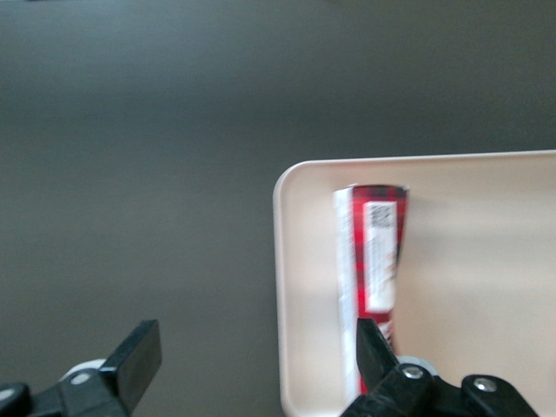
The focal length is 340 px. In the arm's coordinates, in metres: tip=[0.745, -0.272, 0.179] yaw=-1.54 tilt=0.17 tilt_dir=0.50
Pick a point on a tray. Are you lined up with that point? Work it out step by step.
Tray: pixel (486, 260)
Going straight down, the gripper lands at: (281, 262)
Gap right in the image: about 0.198 m
Gap up in the image: about 0.002 m
Image right, in the arm's axes = (cos(yaw), sin(yaw)) = (cos(-1.54), sin(-1.54)) = (0.031, -1.000)
Image up, in the arm's axes = (-sin(yaw), cos(yaw)) = (1.000, 0.031)
Move = gap right * image right + gap up * image up = 0.198 * (0.031, -1.000) + 0.002 * (1.000, 0.031) = (0.008, -0.198) m
New position = tip + move = (0.745, -0.272) + (0.008, -0.198) = (0.753, -0.470) m
Length of the move = sqrt(0.008^2 + (-0.198)^2) = 0.198 m
Lined up (within 0.02 m)? 0.198 >= 0.02, so no
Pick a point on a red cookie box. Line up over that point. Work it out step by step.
Red cookie box: pixel (374, 252)
Going straight down, the gripper lands at: (281, 262)
Gap right in the image: about 0.071 m
Gap up in the image: about 0.024 m
Image right, in the arm's axes = (cos(yaw), sin(yaw)) = (cos(-1.54), sin(-1.54)) = (0.031, -1.000)
Image up, in the arm's axes = (-sin(yaw), cos(yaw)) = (1.000, 0.031)
Move = gap right * image right + gap up * image up = 0.071 * (0.031, -1.000) + 0.024 * (1.000, 0.031) = (0.026, -0.070) m
New position = tip + move = (0.745, -0.272) + (0.026, -0.070) = (0.771, -0.342) m
Length of the move = sqrt(0.026^2 + (-0.070)^2) = 0.075 m
Lined up to begin with (within 0.02 m)? 0.075 >= 0.02, so no
